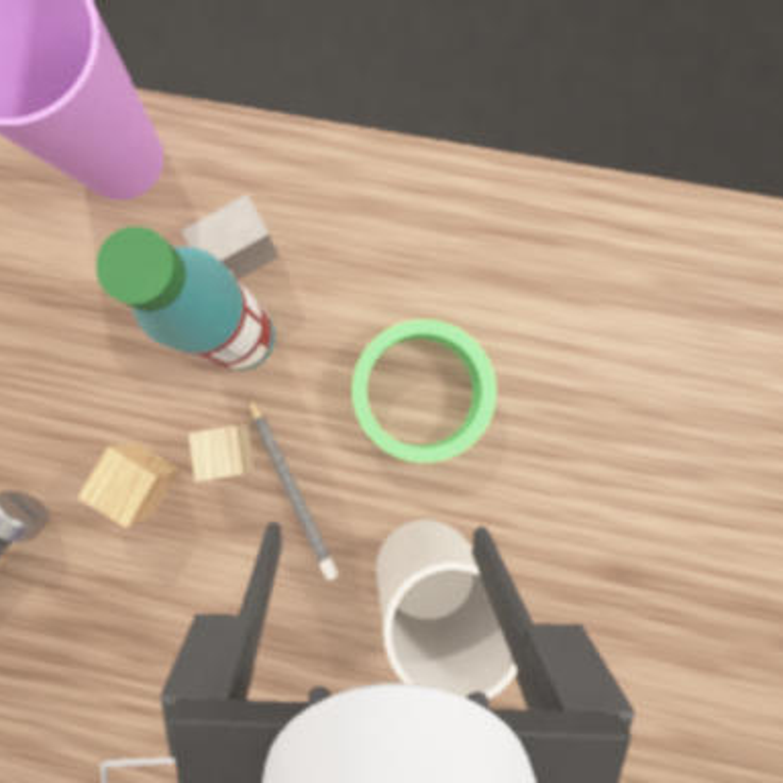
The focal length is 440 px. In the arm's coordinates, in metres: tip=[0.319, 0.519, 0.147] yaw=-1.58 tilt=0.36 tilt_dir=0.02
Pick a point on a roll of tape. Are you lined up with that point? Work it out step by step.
Roll of tape: pixel (476, 374)
Going straight down, the gripper lands at: (368, 485)
Gap right in the image ≈ 0.072 m
Gap up in the image ≈ 0.079 m
Image right, in the arm's axes = (cos(yaw), sin(yaw)) = (cos(-1.58), sin(-1.58)) = (-0.009, -1.000)
Image up, in the arm's axes = (-sin(yaw), cos(yaw)) = (1.000, -0.009)
Move = gap right × image right + gap up × image up = 0.072 × (-0.009, -1.000) + 0.079 × (1.000, -0.009) = (0.078, -0.073) m
New position = tip + move = (0.319, 0.519) + (0.078, -0.073) = (0.397, 0.446) m
Length of the move = √(0.078² + (-0.073)²) = 0.107 m
Lined up (within 0.02 m)? 0.107 ≥ 0.02, so no
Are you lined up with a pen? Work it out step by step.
Pen: pixel (292, 492)
Going straight down, the gripper lands at: (368, 485)
Gap right in the image ≈ -0.052 m
Gap up in the image ≈ -0.004 m
Image right, in the arm's axes = (cos(yaw), sin(yaw)) = (cos(-1.58), sin(-1.58)) = (-0.009, -1.000)
Image up, in the arm's axes = (-sin(yaw), cos(yaw)) = (1.000, -0.009)
Move = gap right × image right + gap up × image up = -0.052 × (-0.009, -1.000) + (-0.004) × (1.000, -0.009) = (-0.004, 0.052) m
New position = tip + move = (0.319, 0.519) + (-0.004, 0.052) = (0.315, 0.571) m
Length of the move = √((-0.004)² + 0.052²) = 0.052 m
Lined up (within 0.02 m)? 0.052 ≥ 0.02, so no
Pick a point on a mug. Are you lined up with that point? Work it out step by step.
Mug: pixel (439, 612)
Going straight down, the gripper lands at: (368, 485)
Gap right in the image ≈ 0.050 m
Gap up in the image ≈ -0.085 m
Image right, in the arm's axes = (cos(yaw), sin(yaw)) = (cos(-1.58), sin(-1.58)) = (-0.009, -1.000)
Image up, in the arm's axes = (-sin(yaw), cos(yaw)) = (1.000, -0.009)
Move = gap right × image right + gap up × image up = 0.050 × (-0.009, -1.000) + (-0.085) × (1.000, -0.009) = (-0.085, -0.049) m
New position = tip + move = (0.319, 0.519) + (-0.085, -0.049) = (0.234, 0.470) m
Length of the move = √((-0.085)² + (-0.049)²) = 0.098 m
Lined up (within 0.02 m)? 0.098 ≥ 0.02, so no
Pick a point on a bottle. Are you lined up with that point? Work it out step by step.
Bottle: pixel (184, 298)
Going straight down, the gripper lands at: (368, 485)
Gap right in the image ≈ -0.081 m
Gap up in the image ≈ 0.098 m
Image right, in the arm's axes = (cos(yaw), sin(yaw)) = (cos(-1.58), sin(-1.58)) = (-0.009, -1.000)
Image up, in the arm's axes = (-sin(yaw), cos(yaw)) = (1.000, -0.009)
Move = gap right × image right + gap up × image up = -0.081 × (-0.009, -1.000) + 0.098 × (1.000, -0.009) = (0.099, 0.080) m
New position = tip + move = (0.319, 0.519) + (0.099, 0.080) = (0.418, 0.599) m
Length of the move = √(0.099² + 0.080²) = 0.127 m
Lined up (within 0.02 m)? 0.127 ≥ 0.02, so no
